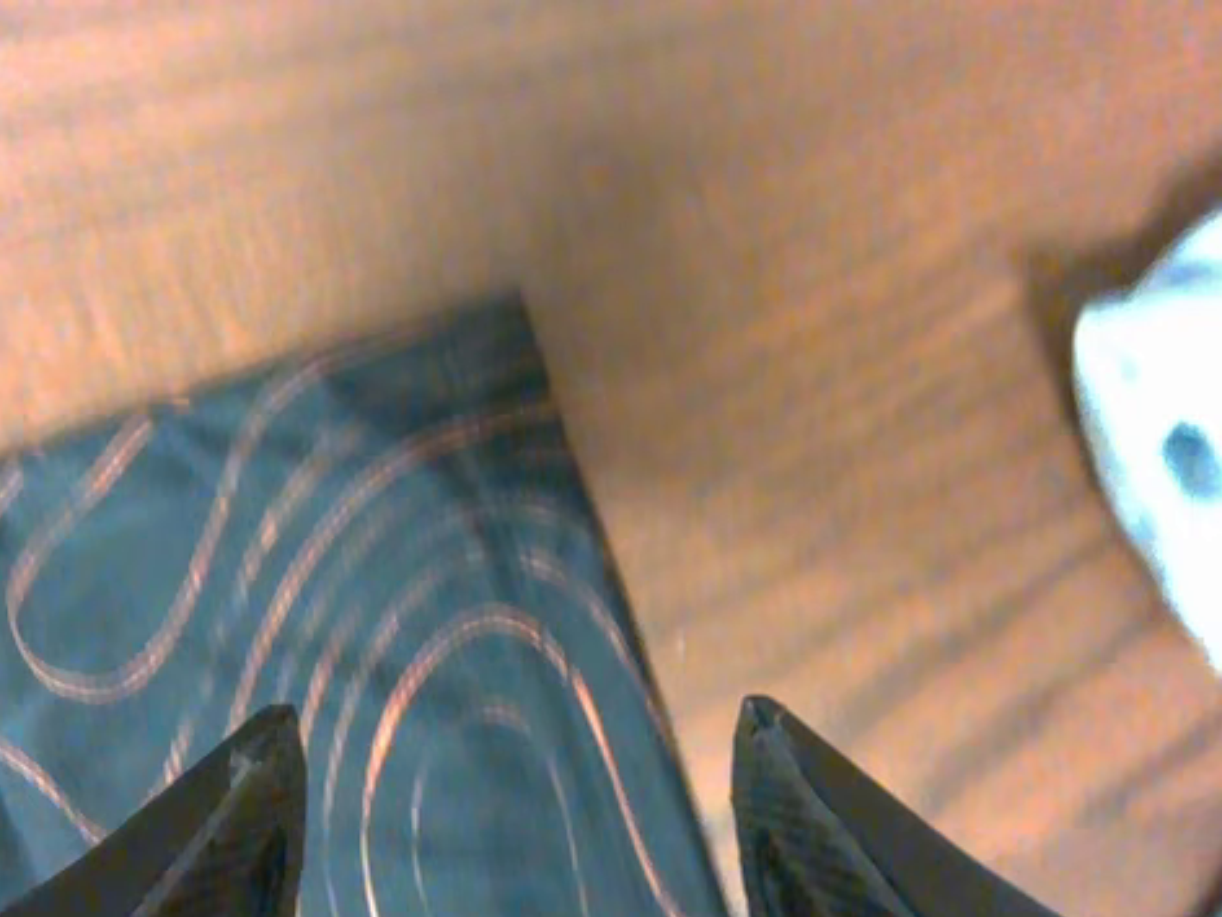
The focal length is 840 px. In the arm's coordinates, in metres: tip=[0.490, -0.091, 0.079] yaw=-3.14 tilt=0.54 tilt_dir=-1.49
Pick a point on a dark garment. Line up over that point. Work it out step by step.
Dark garment: pixel (304, 542)
Where the gripper would land: (533, 671)
Offset right in the image ≈ -0.051 m
Offset up in the image ≈ 0.027 m
Image right, in the arm's axes = (cos(yaw), sin(yaw)) = (cos(-3.14), sin(-3.14)) = (-1.000, -0.002)
Image up, in the arm's axes = (-sin(yaw), cos(yaw)) = (0.002, -1.000)
Move = offset right * image right + offset up * image up = -0.051 * (-1.000, -0.002) + 0.027 * (0.002, -1.000) = (0.051, -0.027) m
New position = tip + move = (0.490, -0.091) + (0.051, -0.027) = (0.541, -0.118) m
Length of the move = sqrt(0.051^2 + (-0.027)^2) = 0.058 m
Lined up before the move (within 0.02 m)? 0.058 >= 0.02, so no
